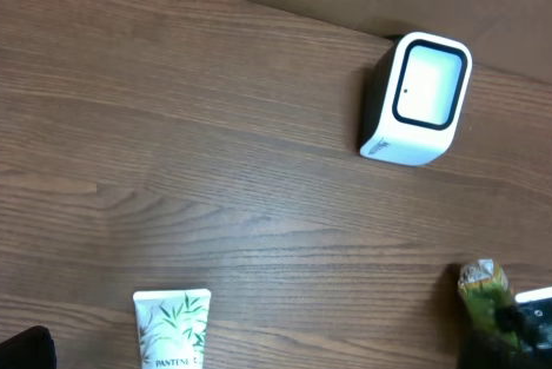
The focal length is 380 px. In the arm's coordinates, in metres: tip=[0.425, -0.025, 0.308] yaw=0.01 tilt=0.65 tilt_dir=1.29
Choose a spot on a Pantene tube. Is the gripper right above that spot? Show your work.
Pantene tube: pixel (172, 310)
Spot straight below the gripper: (185, 292)
Error right in the picture ≈ -0.013 m
Error up in the picture ≈ -0.018 m
Picture right, in the arm's axes = (cos(yaw), sin(yaw)) = (cos(0.01), sin(0.01)) = (1.000, 0.010)
Picture up, in the arm's axes = (-sin(yaw), cos(yaw)) = (-0.010, 1.000)
Move = error right × picture right + error up × picture up = -0.013 × (1.000, 0.010) + (-0.018) × (-0.010, 1.000) = (-0.013, -0.018) m
Target = tip + move = (0.425, -0.025) + (-0.013, -0.018) = (0.412, -0.043) m
Distance to move = √((-0.013)² + (-0.018)²) = 0.022 m
Lined up (within 0.02 m)? 0.022 ≥ 0.02, so no
